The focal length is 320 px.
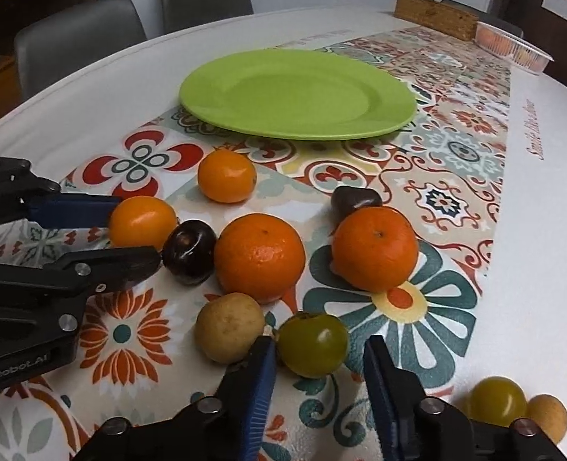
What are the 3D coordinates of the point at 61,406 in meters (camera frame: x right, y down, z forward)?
(-0.104, 0.075, 0.105)

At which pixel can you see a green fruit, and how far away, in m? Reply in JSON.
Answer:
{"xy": [313, 345], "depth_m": 0.110}

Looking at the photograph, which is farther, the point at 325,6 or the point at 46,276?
the point at 325,6

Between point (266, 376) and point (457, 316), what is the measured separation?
0.341ft

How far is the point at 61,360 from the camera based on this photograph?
0.08m

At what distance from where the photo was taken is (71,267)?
10.7cm

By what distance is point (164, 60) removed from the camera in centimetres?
39.6

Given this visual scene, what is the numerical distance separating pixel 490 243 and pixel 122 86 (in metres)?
0.41

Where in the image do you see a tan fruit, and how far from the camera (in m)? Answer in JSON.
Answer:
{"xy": [548, 418], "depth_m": 0.084}

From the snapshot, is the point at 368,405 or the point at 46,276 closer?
the point at 46,276

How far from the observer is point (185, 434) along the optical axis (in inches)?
2.50

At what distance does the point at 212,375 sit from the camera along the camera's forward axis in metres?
0.12

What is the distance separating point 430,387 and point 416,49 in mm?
610

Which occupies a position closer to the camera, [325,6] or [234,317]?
[234,317]

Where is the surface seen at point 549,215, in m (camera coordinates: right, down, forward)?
(0.223, -0.018, 0.206)

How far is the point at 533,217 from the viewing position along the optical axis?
0.658ft

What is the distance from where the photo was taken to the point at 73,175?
214mm

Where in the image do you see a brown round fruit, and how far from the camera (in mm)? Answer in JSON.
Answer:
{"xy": [229, 326], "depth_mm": 111}

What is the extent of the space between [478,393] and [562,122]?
569 mm

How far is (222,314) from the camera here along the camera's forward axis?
0.11 meters
